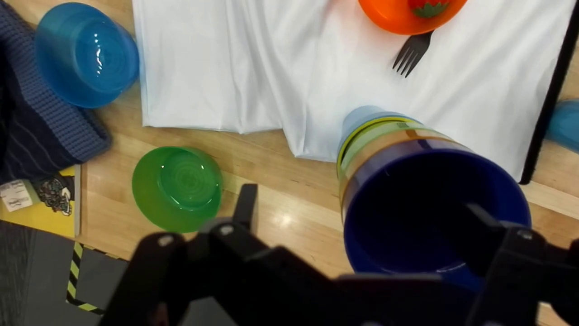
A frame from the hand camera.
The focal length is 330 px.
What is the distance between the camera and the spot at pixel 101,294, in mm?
1846 millimetres.
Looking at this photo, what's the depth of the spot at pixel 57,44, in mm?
416 millimetres.
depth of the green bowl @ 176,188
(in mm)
476 millimetres.
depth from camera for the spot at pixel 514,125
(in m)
0.395 metres.
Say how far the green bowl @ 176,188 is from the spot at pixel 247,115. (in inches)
6.4 inches.
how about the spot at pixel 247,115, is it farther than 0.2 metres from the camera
Yes.
